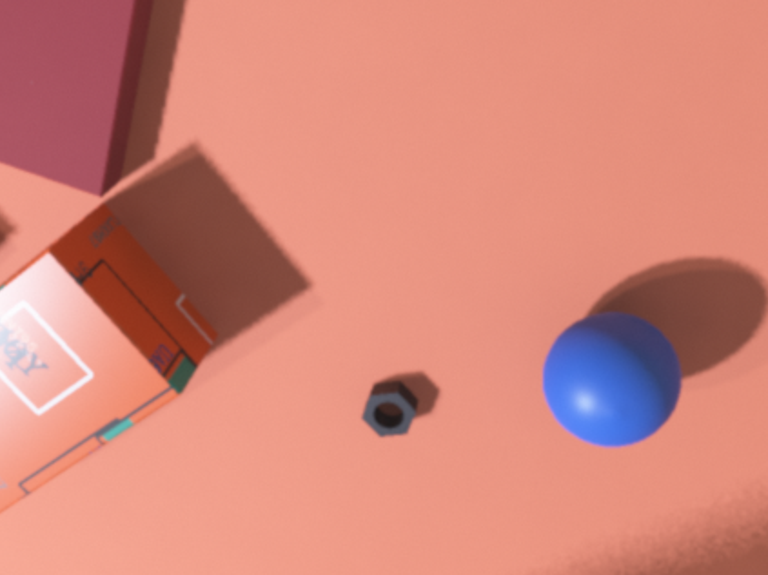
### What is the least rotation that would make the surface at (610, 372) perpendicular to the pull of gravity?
35°

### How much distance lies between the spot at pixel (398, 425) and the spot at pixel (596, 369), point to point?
76 mm

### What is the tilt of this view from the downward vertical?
25°

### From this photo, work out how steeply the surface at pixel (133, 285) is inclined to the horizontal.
90°

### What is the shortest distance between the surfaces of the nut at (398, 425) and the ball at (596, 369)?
44 mm

